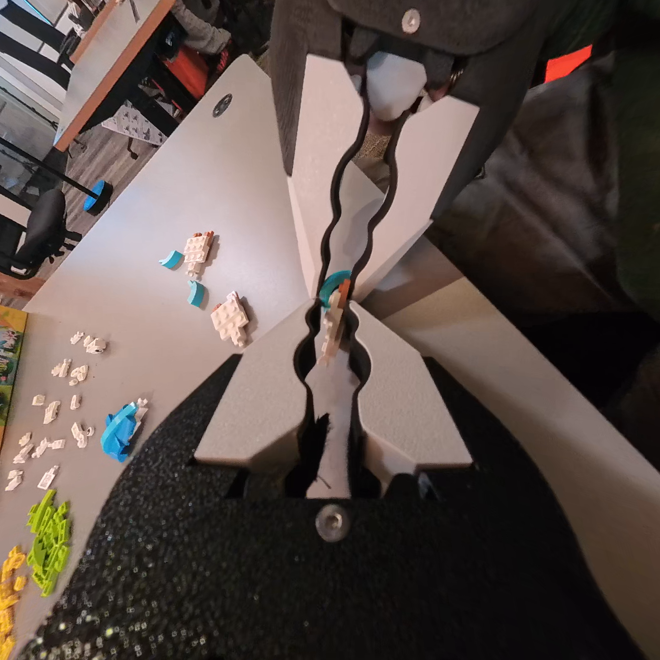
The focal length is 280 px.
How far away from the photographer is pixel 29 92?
4436 millimetres

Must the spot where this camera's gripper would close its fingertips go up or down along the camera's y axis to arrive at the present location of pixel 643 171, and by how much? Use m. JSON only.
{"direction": "up", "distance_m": 0.058}

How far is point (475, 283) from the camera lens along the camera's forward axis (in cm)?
26.8

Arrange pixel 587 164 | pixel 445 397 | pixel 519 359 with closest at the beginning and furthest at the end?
pixel 445 397, pixel 519 359, pixel 587 164

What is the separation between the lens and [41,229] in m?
1.767

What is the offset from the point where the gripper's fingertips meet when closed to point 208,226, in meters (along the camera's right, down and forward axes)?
(-0.121, -0.088, 0.124)

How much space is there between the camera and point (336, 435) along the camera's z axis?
0.145 m

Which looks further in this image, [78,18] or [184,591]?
[78,18]

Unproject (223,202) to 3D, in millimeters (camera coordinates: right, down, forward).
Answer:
(-105, -127, 275)

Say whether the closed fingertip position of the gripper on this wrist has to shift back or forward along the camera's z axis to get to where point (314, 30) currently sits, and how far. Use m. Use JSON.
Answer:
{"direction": "back", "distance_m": 0.055}

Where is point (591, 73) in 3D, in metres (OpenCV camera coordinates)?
(0.202, -0.198, 0.214)

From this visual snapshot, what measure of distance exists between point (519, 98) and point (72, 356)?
468 millimetres

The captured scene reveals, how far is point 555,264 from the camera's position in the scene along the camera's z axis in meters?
0.236

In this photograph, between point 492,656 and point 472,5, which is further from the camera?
point 472,5

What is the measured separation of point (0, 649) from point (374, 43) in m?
0.466

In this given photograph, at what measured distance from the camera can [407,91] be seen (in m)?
0.120

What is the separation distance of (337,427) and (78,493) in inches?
10.29

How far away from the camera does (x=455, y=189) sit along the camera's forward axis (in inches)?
4.54

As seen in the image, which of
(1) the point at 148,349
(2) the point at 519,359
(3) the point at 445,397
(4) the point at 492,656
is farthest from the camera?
(1) the point at 148,349

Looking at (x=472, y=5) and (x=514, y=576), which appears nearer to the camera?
(x=514, y=576)

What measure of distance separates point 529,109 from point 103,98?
1.541m

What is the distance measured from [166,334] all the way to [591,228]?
361mm

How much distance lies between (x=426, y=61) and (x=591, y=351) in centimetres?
31.9

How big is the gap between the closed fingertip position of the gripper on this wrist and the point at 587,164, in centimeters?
22.5

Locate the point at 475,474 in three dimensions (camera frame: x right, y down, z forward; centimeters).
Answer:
(3.2, 3.2, 6.1)

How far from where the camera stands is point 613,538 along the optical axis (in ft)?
0.290

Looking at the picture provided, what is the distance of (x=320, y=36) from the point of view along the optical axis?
0.098 metres
